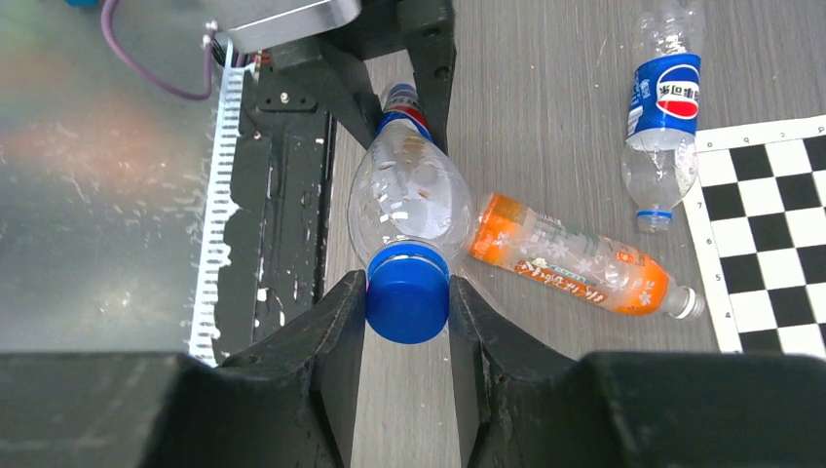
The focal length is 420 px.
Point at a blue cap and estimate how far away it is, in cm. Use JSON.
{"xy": [408, 277], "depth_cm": 14.1}
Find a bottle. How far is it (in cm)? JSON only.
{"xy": [660, 153], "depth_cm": 38.4}
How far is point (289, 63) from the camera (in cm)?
17.1
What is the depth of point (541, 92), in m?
0.46
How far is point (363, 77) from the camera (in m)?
0.24
